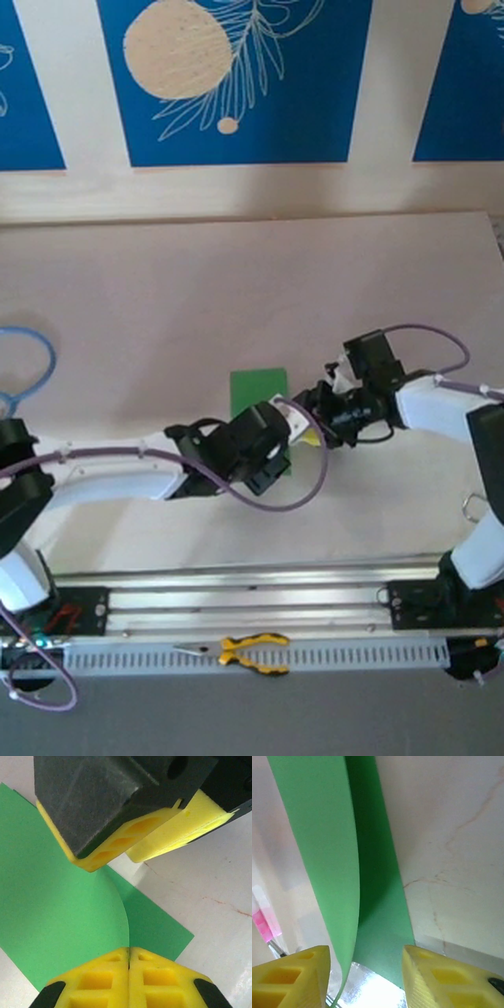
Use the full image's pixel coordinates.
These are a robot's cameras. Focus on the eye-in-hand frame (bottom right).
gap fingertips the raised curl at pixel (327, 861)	7.1 cm.
